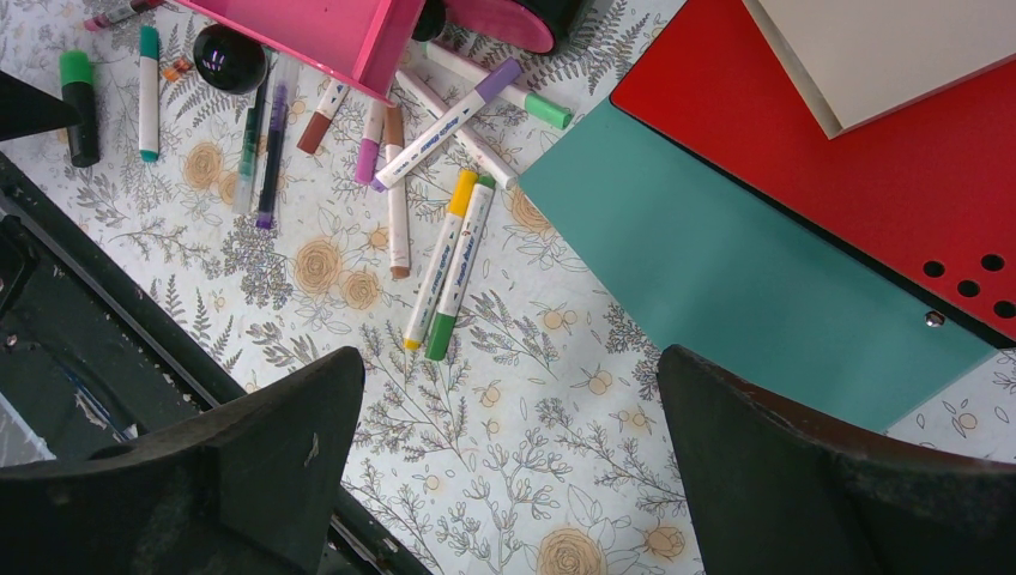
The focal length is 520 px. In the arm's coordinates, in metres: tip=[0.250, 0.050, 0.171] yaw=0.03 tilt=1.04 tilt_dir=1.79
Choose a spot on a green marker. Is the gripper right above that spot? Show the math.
Green marker: pixel (481, 200)
Spot straight below the gripper: (598, 361)
Offset right in the picture ≈ -0.072 m
Offset up in the picture ≈ 0.103 m
Picture right, in the arm's axes = (cos(yaw), sin(yaw)) = (cos(0.03), sin(0.03)) = (1.000, 0.030)
Picture up, in the arm's axes = (-sin(yaw), cos(yaw)) = (-0.030, 1.000)
Move = offset right × picture right + offset up × picture up = -0.072 × (1.000, 0.030) + 0.103 × (-0.030, 1.000) = (-0.075, 0.101) m
Goal = tip + move = (0.250, 0.050) + (-0.075, 0.101) = (0.175, 0.151) m
Length of the move = √((-0.075)² + 0.101²) = 0.126 m
Lined up (within 0.02 m)? 0.126 ≥ 0.02, so no
